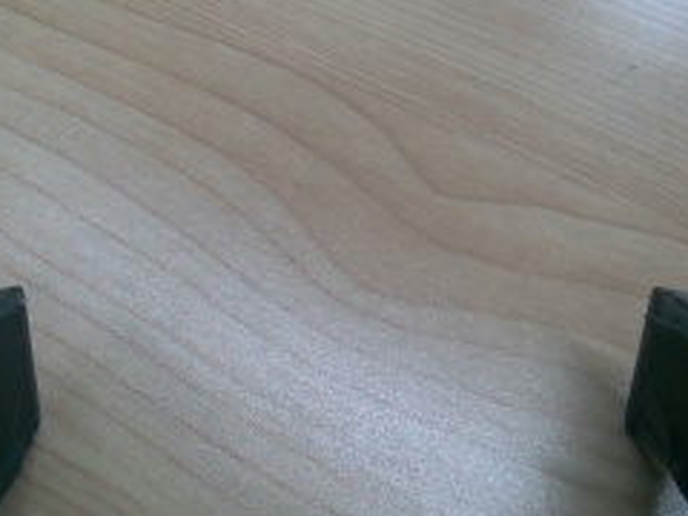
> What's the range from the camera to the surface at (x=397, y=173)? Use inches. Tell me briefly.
The surface at (x=397, y=173) sits about 4.8 inches away.
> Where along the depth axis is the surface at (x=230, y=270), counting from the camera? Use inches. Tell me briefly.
The surface at (x=230, y=270) sits about 4.3 inches away.
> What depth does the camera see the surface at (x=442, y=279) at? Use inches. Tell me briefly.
It's about 4.4 inches away.
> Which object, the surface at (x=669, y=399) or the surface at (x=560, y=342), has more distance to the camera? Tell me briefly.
The surface at (x=560, y=342), it's more distant.
